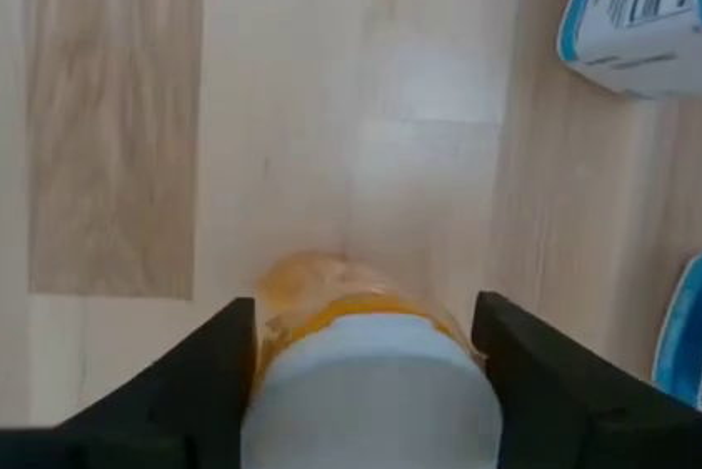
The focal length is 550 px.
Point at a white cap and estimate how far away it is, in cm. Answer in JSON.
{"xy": [376, 421], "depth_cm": 8.1}
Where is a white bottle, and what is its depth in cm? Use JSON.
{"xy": [694, 19], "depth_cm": 10.6}
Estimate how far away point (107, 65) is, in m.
0.145
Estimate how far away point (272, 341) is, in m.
0.092
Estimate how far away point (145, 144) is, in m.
0.150
